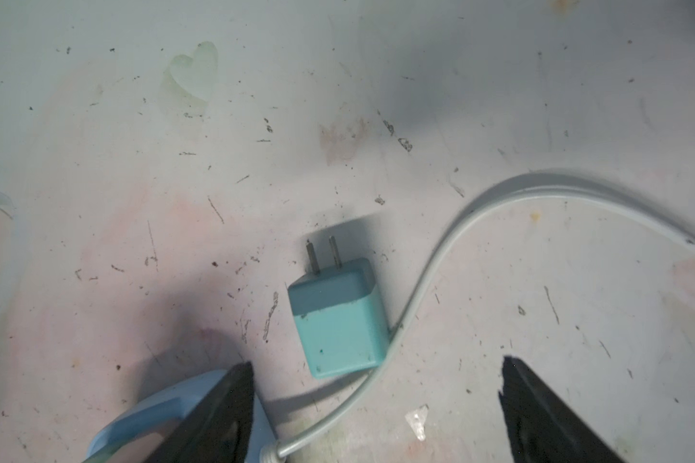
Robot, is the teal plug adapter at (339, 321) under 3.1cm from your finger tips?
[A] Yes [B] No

[B] No

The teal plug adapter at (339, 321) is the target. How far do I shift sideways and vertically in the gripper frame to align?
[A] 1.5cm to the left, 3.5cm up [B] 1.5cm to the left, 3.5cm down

[B] 1.5cm to the left, 3.5cm down

